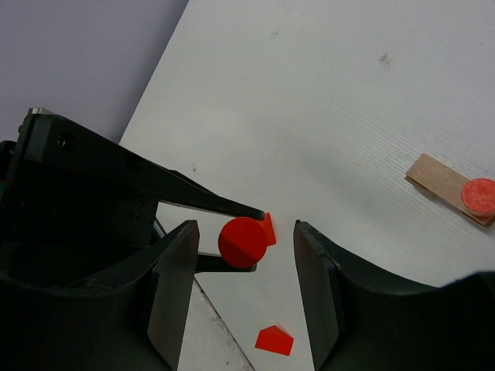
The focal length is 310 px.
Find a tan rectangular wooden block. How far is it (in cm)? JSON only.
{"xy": [428, 174], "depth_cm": 27.5}
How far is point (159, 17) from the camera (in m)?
0.694
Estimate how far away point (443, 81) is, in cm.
33.3
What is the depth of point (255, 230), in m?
0.147
